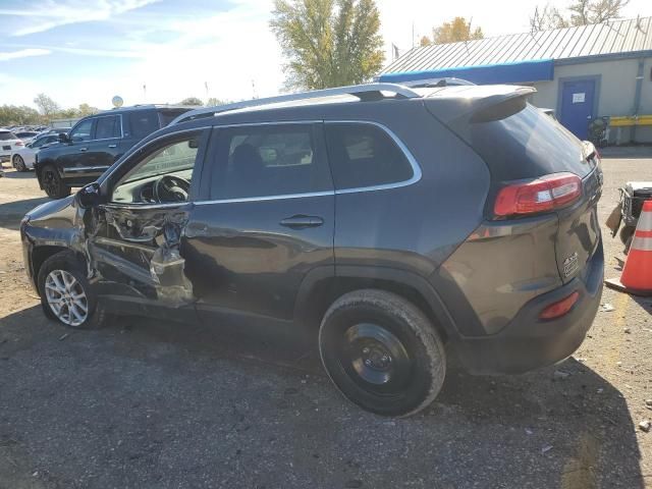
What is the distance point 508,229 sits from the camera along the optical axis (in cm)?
233

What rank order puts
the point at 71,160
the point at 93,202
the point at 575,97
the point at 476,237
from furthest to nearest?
the point at 575,97
the point at 71,160
the point at 93,202
the point at 476,237

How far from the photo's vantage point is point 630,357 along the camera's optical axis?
333 cm

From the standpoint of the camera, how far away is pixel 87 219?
3.93m

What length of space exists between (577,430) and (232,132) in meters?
2.69

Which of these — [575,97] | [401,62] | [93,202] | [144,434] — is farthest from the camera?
[401,62]

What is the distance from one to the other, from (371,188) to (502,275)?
809 mm

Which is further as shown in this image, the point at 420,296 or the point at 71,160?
the point at 71,160

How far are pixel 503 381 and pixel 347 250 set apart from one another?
4.64 feet

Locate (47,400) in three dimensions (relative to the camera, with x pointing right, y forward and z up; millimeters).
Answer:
(-1868, 3295, -1048)

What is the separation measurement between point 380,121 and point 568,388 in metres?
2.01

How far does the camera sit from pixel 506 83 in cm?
1884

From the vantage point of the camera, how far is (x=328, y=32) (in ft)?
120

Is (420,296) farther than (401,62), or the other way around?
(401,62)

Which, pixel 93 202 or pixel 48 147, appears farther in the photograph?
pixel 48 147

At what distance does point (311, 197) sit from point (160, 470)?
168cm

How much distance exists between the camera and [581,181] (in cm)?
257

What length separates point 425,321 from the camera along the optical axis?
264 cm

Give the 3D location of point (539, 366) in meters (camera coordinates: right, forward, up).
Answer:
(1.10, 2.54, -0.63)

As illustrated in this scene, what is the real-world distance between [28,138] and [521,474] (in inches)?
1207

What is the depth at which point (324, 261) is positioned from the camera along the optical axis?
9.15ft

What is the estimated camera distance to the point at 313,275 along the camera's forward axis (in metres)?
2.86

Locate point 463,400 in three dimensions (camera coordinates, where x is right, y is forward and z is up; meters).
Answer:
(0.83, 2.99, -0.95)
